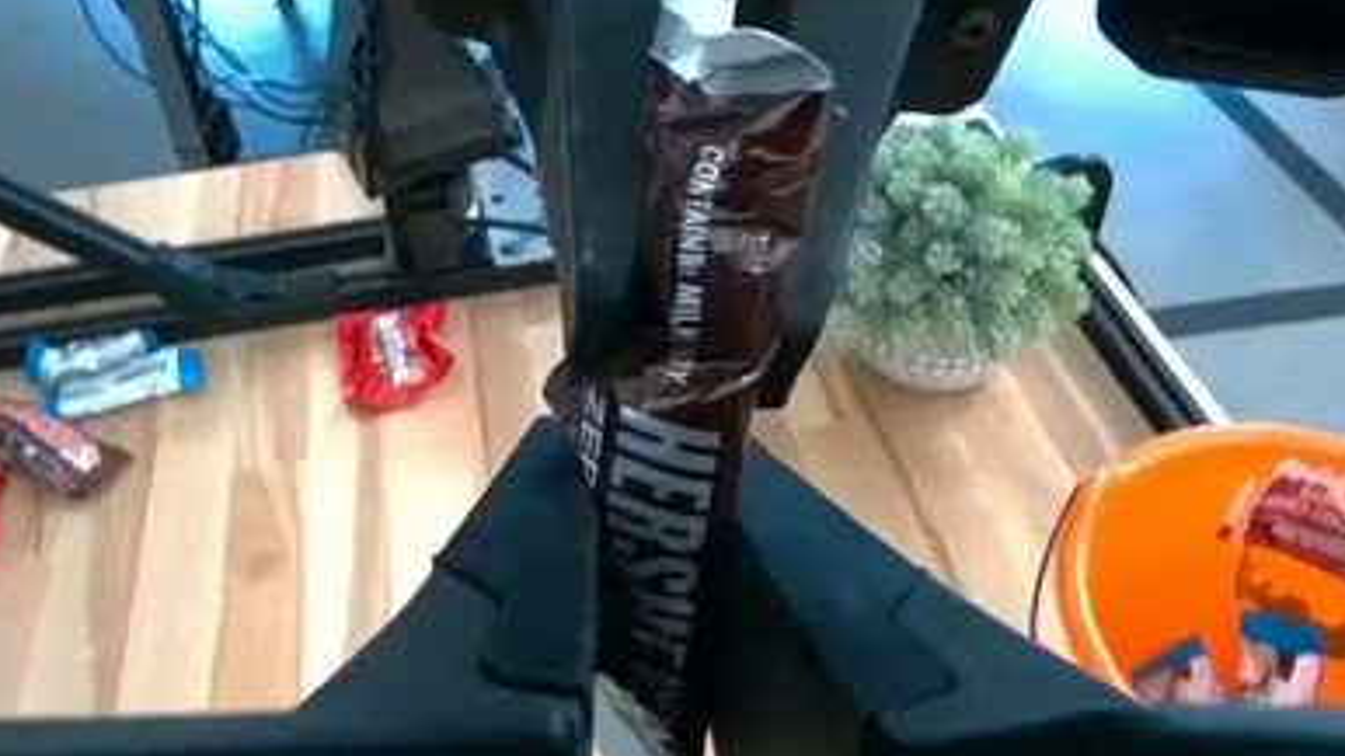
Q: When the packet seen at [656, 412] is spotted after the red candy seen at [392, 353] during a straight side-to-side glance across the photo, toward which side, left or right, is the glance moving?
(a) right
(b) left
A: (a) right
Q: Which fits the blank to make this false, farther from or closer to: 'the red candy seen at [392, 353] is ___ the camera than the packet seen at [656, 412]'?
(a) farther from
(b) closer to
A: (b) closer to
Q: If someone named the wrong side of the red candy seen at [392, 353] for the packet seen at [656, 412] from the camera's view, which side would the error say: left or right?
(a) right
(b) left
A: (b) left
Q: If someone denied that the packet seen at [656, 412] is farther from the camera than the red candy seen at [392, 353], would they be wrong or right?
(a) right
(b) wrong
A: (a) right
